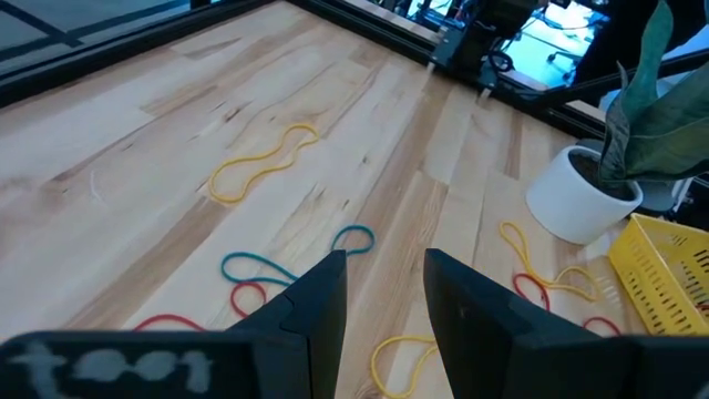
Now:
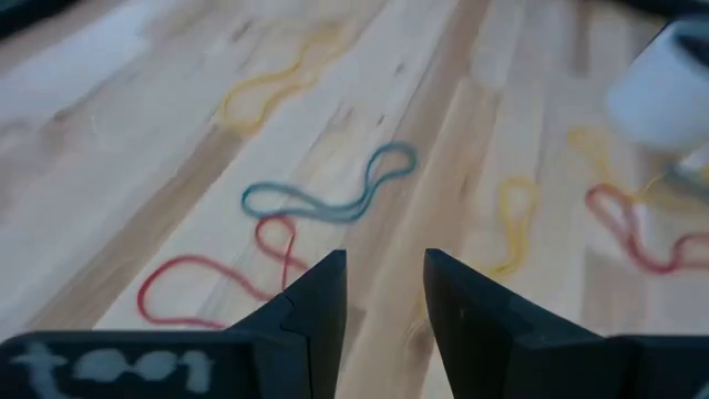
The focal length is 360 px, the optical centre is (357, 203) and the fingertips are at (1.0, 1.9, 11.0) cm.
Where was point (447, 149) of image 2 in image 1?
[400, 232]
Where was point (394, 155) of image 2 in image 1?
[357, 234]
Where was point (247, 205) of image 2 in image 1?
[225, 271]
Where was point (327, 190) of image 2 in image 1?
[296, 261]
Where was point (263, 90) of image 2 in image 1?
[247, 168]
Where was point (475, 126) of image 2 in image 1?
[425, 215]
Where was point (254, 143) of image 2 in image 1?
[235, 215]
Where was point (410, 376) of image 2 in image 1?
out of view
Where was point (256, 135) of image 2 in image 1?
[237, 208]
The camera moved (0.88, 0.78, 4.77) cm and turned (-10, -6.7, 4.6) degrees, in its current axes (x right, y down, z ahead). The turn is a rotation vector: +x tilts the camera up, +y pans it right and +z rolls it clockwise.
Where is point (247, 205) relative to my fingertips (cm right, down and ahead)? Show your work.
Match in image 1: (225, 271)
Lens distortion: small
Without the rotation = (225, 271) rotated by (10, 6.7, -4.6) degrees = (276, 214)
Disparity in x = 276 − 247 = 29 px
Pixels from centre = 276 − 357 = -81 px
Depth = (focal length × move right − pixels from centre × move ahead) / disparity = (360 × 0.88 − (-81) × 4.77) / 29 = (316.8 − (-386.37)) / 29 = 703.17 / 29 = 24.2 cm
Right of the camera = (x − centre x) × depth / focal length = (247 − 357) × 24.2 / 360 = -7.4 cm
Down from the camera = (y − centre y) × depth / focal length = (205 − 203) × 24.2 / 360 = 0.1 cm
Offset = (right, down, depth) − fingertips = (-7.4, 0.1, 24.2) − (1.0, 1.9, 11.0) = (-8.4, -1.8, 13.2) cm
Is that point where the fingertips would close? no
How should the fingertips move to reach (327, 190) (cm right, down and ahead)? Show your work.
Match in image 1: (296, 261)
Lens distortion: small, but the shift is too small to rely on once the turn is undone
Estimated depth ≈ 26.0 cm
Right of the camera = (x − centre x) × depth / focal length = (327 − 357) × 26.0 / 360 = -2.2 cm
Down from the camera = (y − centre y) × depth / focal length = (190 − 203) × 26.0 / 360 = -0.9 cm
Offset = (right, down, depth) − fingertips = (-2.2, -0.9, 26.0) − (1.0, 1.9, 11.0) = (-3.2, -2.8, 15.0) cm
Is that point where the fingertips would close? no
